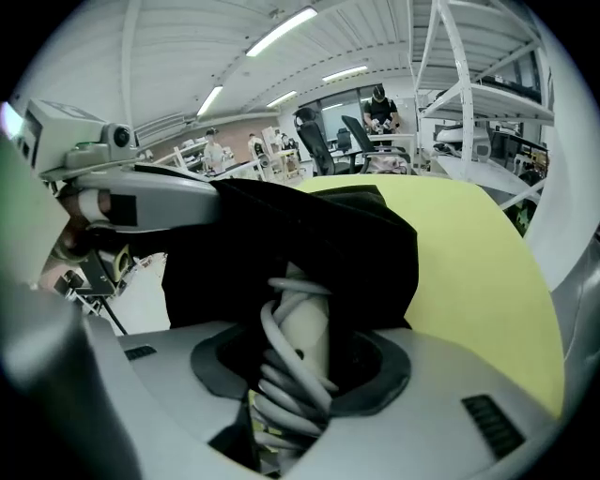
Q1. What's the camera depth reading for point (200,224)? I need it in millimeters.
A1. 79 millimeters

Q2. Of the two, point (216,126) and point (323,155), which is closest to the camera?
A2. point (323,155)

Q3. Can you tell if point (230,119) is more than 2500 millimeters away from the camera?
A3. yes

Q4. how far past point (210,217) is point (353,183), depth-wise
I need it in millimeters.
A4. 334 millimeters

